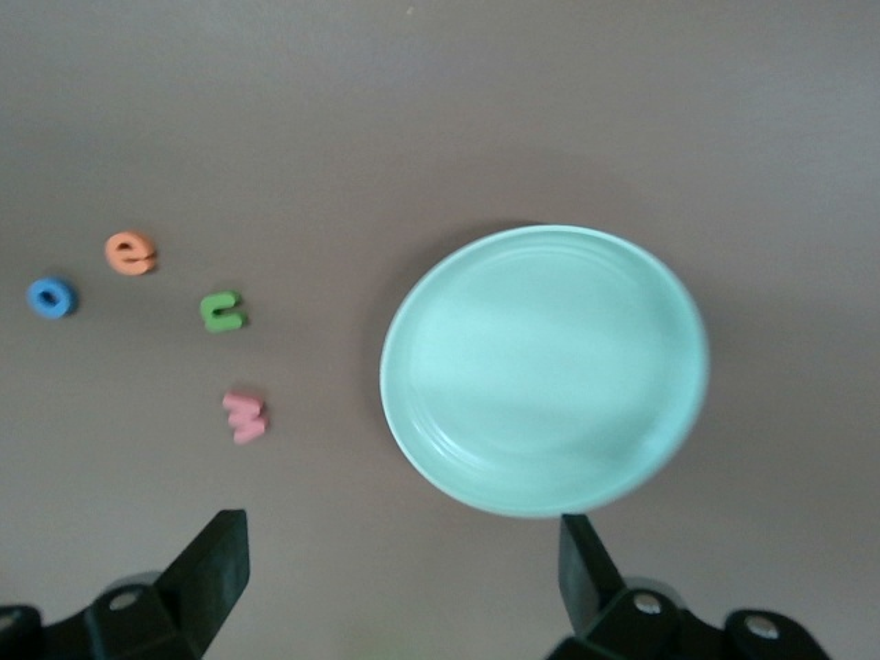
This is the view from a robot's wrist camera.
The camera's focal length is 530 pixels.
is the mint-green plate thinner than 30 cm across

yes

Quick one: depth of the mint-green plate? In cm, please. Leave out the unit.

34.4

